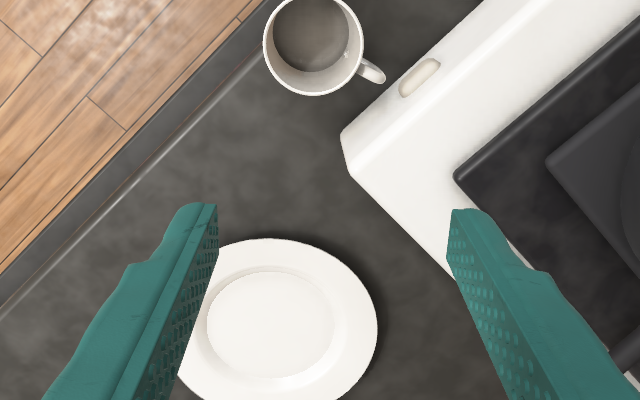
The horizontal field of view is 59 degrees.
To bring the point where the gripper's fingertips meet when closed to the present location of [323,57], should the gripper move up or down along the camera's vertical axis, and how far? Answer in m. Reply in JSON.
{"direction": "up", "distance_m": 0.165}

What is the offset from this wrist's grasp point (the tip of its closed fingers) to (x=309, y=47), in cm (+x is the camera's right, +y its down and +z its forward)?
(-1.6, -17.5, 43.9)

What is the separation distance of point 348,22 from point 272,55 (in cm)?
9.6

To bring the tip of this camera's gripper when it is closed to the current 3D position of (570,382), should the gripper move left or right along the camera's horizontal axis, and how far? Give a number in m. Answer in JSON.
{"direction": "right", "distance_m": 0.038}

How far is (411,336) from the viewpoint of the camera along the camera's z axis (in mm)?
766

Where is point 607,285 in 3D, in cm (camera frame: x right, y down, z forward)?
(29.2, 8.7, 56.8)

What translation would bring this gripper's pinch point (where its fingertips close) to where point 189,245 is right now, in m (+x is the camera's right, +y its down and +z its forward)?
(-0.036, 0.002, -0.030)

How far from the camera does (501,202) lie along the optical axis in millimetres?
528

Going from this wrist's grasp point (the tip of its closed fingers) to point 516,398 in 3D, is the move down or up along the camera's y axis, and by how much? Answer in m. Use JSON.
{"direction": "down", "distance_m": 0.030}

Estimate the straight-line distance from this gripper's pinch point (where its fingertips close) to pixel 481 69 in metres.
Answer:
0.381

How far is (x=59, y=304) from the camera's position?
725mm

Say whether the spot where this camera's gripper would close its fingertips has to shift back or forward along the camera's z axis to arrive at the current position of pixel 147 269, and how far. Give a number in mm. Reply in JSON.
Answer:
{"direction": "back", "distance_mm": 43}

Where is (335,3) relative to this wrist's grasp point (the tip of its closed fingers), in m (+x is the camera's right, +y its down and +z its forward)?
(0.012, -0.216, 0.422)

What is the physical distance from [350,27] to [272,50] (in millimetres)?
85

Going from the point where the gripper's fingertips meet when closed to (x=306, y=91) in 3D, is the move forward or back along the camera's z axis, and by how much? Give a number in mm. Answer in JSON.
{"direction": "forward", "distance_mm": 360}

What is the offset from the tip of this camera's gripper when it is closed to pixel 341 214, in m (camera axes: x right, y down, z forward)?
(0.022, 0.009, 0.523)

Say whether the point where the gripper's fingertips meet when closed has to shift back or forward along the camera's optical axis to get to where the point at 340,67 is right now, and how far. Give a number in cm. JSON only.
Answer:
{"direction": "forward", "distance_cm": 40.9}

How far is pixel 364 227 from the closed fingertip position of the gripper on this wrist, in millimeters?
534

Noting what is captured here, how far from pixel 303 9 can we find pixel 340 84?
0.396 ft

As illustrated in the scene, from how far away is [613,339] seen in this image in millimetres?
595
